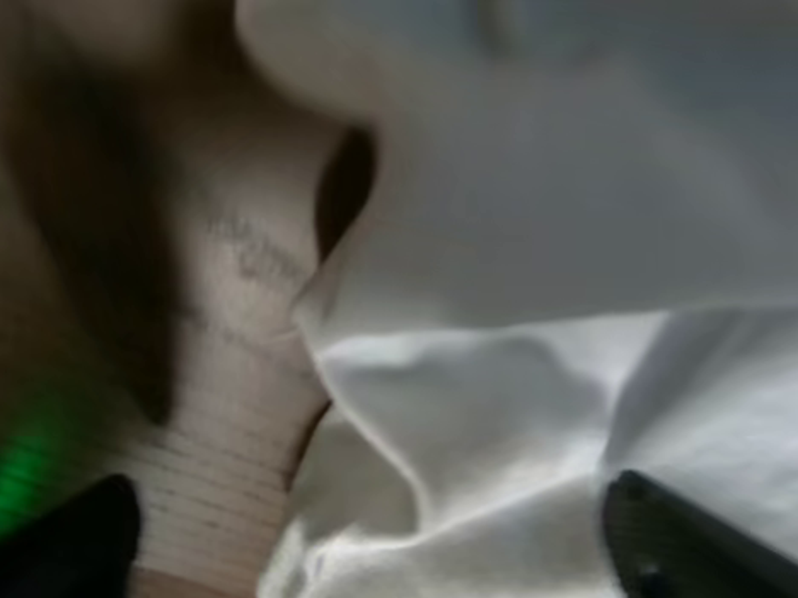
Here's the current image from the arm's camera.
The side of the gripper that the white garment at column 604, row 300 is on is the right.
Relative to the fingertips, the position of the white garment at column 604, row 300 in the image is higher.
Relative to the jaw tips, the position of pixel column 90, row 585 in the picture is lower.
